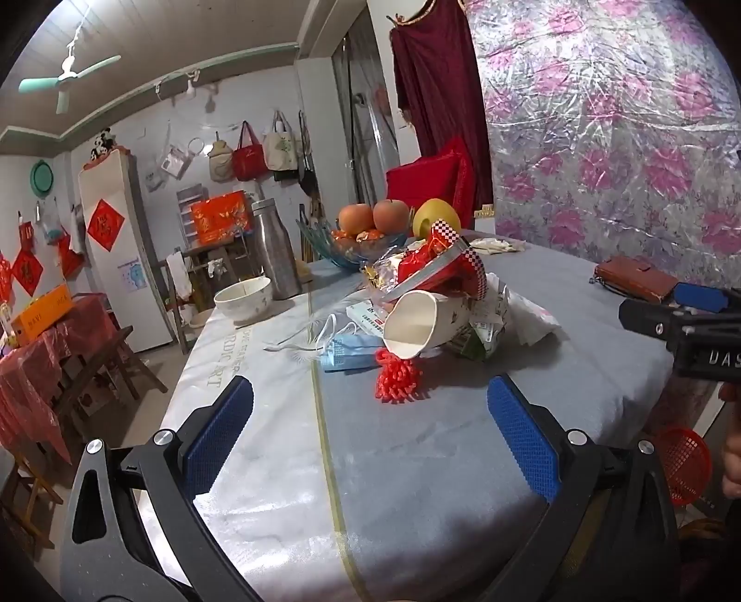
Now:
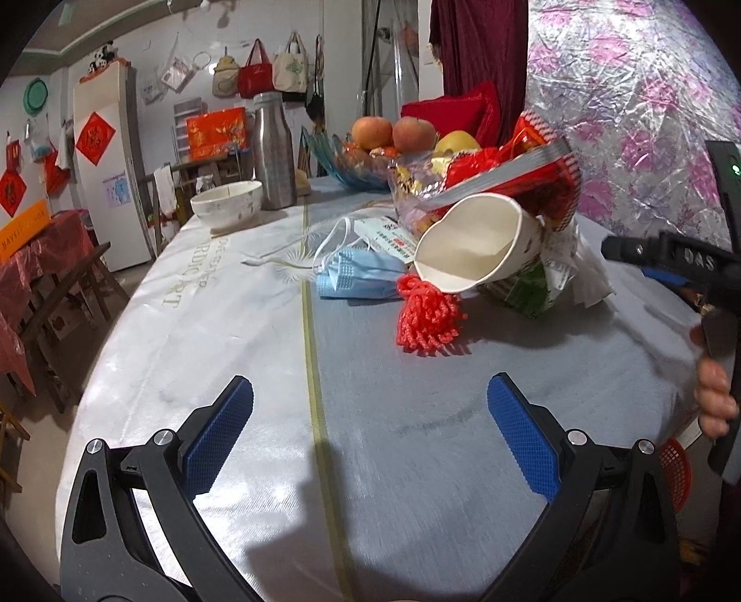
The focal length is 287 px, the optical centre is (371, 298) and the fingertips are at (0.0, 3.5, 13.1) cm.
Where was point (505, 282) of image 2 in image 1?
[456, 341]
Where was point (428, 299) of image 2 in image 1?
[391, 365]
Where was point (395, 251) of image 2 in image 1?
[376, 330]
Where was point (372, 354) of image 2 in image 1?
[360, 407]
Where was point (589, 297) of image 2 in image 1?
[532, 337]
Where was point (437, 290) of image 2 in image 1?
[398, 358]
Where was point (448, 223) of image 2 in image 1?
[399, 311]
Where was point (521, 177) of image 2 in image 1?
[436, 274]
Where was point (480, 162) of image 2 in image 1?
[419, 259]
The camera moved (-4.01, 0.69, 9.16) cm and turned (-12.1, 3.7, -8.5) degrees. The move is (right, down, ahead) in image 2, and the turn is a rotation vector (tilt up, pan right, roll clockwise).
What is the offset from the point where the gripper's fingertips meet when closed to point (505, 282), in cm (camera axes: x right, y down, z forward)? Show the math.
Match in image 1: (456, 341)
Lens distortion: too large to triangulate
Estimated depth ≈ 23.1 cm
Right of the camera ≈ 11.7 cm
Down from the camera ≈ -1.4 cm
Offset = (right, down, depth) - fingertips = (11.7, -1.4, 23.1) - (0.0, 3.5, 13.1) = (11.7, -4.9, 10.0) cm
Is that point where the fingertips would close? no
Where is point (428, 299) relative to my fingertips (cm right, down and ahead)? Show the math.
Match in image 1: (391, 365)
Lens distortion: small
Corrected for the turn = (391, 365) rotated by (12.1, -3.7, 8.5) degrees = (367, 304)
Disparity in x = 367 - 428 = -61 px
Pixels from centre = 367 - 371 = -4 px
Depth = (focal length * move right - pixels from centre * move ahead) / disparity = (287 * (-4.01) - (-4) * 9.16) / (-61) = (-1150.87 - (-36.64)) / (-61) = -1114.23 / (-61) = 18.3 cm
Right of the camera = (x - centre x) * depth / focal length = (428 - 371) * 18.3 / 287 = 3.6 cm
Down from the camera = (y - centre y) * depth / focal length = (299 - 298) * 18.3 / 287 = 0.1 cm
Offset = (right, down, depth) - fingertips = (3.6, 0.1, 18.3) - (0.0, 3.5, 13.1) = (3.6, -3.4, 5.2) cm
Is that point where the fingertips would close? no
